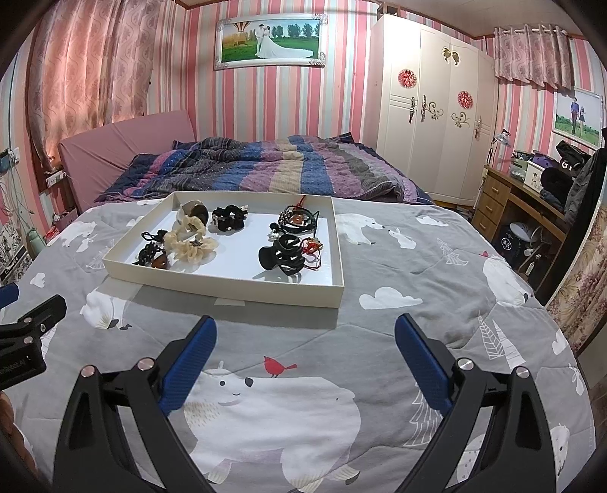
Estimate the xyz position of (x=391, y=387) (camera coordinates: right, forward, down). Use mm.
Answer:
(78, 173, 123)

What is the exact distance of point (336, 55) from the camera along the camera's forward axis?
6.718 feet

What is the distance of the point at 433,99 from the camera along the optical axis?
5.905 ft

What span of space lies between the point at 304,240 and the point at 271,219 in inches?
3.44

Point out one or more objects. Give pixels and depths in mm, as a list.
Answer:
- black clip [283,256]: 284 mm
- tray [224,283]: 236 mm

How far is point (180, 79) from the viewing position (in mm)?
2078

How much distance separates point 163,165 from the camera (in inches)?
54.76

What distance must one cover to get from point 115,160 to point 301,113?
210.5cm

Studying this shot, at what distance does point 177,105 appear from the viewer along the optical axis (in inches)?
86.50

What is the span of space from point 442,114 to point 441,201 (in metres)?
1.066

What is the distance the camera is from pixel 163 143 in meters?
1.897

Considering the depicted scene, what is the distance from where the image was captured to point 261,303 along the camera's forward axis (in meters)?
0.251

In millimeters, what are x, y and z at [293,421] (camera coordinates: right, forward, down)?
(-8, 147, 135)

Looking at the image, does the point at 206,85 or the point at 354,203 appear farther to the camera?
the point at 206,85

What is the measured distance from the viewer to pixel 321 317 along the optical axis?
0.240 metres

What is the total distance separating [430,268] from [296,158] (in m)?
1.510

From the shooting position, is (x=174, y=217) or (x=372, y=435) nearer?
(x=372, y=435)

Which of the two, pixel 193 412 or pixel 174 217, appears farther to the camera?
pixel 174 217
